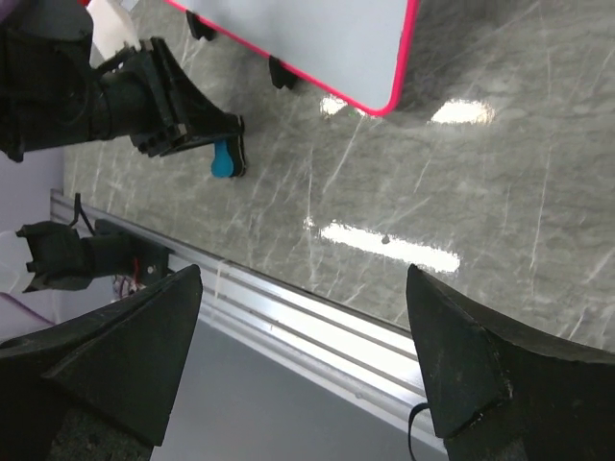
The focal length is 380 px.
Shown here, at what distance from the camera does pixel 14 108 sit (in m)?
0.252

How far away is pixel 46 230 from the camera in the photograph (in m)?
0.473

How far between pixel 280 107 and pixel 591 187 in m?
0.287

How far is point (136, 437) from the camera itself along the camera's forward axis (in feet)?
0.320

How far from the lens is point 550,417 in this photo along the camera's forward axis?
5.8 centimetres

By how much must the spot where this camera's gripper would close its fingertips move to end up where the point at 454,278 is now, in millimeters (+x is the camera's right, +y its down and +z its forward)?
(120, 22, 161)

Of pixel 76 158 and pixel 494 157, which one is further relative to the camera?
pixel 76 158

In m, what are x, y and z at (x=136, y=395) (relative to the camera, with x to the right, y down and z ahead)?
(-0.046, 0.043, 0.097)

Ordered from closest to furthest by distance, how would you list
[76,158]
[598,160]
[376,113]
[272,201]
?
[598,160]
[376,113]
[272,201]
[76,158]

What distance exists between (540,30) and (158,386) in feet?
1.032

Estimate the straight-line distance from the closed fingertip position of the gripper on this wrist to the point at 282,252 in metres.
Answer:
0.268

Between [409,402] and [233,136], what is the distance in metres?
0.325

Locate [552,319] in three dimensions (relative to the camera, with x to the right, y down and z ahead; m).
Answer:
(0.172, 0.066, 0.272)

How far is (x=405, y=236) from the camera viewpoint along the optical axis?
332 millimetres

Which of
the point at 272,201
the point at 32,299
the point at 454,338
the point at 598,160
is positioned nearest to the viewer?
the point at 454,338

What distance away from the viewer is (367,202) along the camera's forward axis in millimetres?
351

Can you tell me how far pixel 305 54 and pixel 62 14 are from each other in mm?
179

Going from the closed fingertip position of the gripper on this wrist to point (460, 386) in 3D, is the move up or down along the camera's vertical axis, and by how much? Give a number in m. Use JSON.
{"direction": "down", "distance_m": 0.020}

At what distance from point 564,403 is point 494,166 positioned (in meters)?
0.263

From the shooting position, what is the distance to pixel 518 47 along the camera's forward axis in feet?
0.886

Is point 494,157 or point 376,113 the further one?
point 376,113

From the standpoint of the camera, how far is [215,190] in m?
0.471

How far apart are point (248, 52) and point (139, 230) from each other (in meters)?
0.322

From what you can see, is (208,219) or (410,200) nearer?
(410,200)

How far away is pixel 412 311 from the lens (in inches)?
5.45

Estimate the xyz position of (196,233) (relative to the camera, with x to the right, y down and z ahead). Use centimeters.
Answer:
(-15.8, 0.7, 50.0)

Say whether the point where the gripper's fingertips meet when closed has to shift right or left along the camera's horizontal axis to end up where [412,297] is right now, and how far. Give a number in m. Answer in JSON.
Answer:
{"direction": "right", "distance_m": 0.041}
